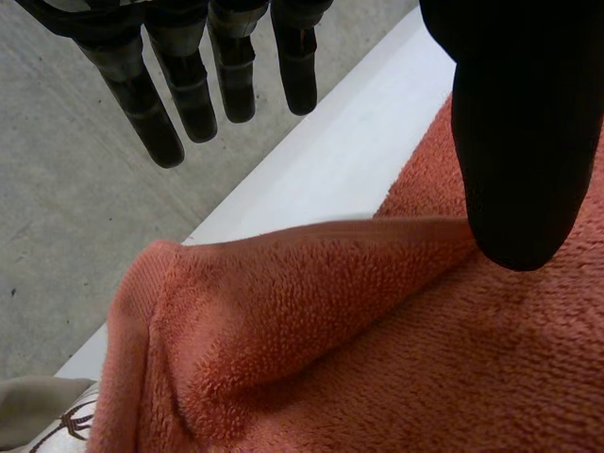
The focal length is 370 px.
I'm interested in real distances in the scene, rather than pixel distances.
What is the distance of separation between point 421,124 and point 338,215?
0.095m

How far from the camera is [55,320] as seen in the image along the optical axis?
1.455 feet

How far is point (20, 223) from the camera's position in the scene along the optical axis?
42.7cm

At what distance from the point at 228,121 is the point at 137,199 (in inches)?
7.14

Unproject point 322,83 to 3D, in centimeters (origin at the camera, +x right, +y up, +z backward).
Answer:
(3.5, 26.3, -66.5)

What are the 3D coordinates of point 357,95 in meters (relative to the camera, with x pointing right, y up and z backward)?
(0.070, 0.174, -0.479)

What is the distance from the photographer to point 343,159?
0.314 metres

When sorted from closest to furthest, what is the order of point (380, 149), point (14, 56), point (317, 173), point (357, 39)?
point (380, 149), point (317, 173), point (14, 56), point (357, 39)

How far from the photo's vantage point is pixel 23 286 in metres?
0.427

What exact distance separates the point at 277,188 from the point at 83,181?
0.263 m

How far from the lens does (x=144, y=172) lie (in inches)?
19.76

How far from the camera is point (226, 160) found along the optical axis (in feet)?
1.856

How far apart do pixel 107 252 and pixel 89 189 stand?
0.273ft

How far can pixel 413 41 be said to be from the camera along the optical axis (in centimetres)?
50.2

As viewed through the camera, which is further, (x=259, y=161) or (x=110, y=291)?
(x=259, y=161)

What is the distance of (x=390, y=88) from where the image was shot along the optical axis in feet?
1.283

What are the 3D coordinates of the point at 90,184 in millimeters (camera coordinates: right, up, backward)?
(-270, 57, -466)

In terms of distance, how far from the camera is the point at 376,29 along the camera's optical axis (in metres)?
0.740

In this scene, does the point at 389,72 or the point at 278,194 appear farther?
the point at 389,72

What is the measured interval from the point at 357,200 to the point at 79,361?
373 mm

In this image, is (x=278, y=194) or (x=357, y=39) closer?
(x=278, y=194)

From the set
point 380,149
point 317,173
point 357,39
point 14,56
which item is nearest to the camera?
point 380,149

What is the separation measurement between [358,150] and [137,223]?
333 mm
